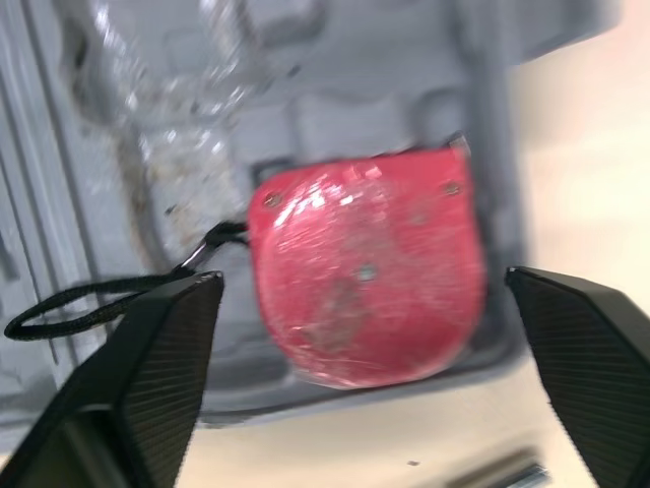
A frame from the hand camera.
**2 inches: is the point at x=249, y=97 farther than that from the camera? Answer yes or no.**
Yes

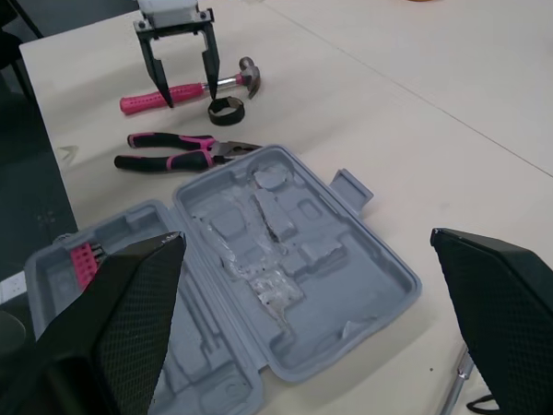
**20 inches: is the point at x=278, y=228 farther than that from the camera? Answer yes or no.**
No

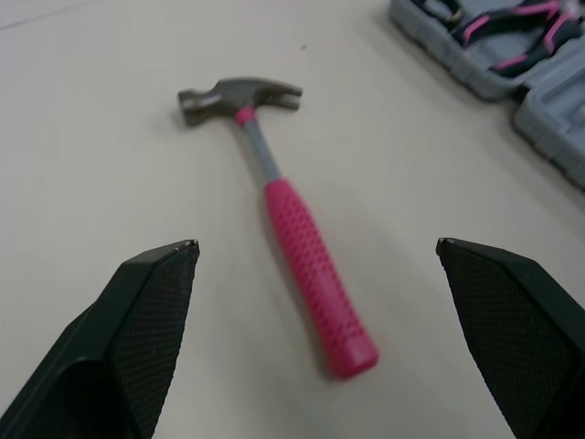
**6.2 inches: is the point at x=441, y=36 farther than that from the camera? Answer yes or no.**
Yes

